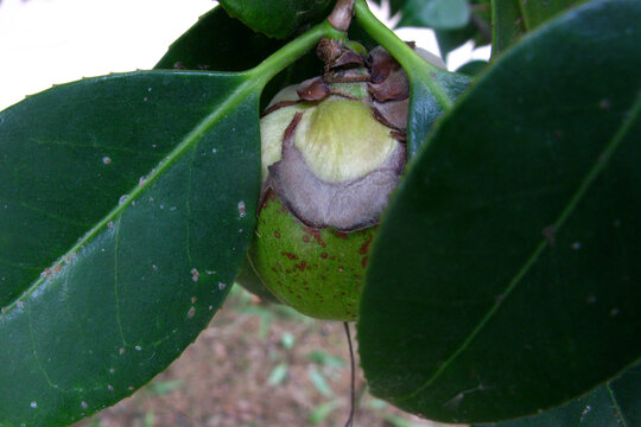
[request] Compare the leaf near 224,55 with the green fruit near 329,180: which one is closer to the camera?
[reply] green fruit
[request] How far does the camera sit from the stem near 293,52 (cm)? Just the number.
[reply] 14.0
[request] Planning a pinch grasp on the stem near 293,52: how wide is it (cm)? Just the number.
[reply] 0.3
[request] In this image, is the leaf near 224,55 narrower than 2 cm?
[reply] no
[request] Please give distance of the green fruit near 329,180 from the leaf near 224,55. Give it in cm. Just the number.
[reply] 3.6
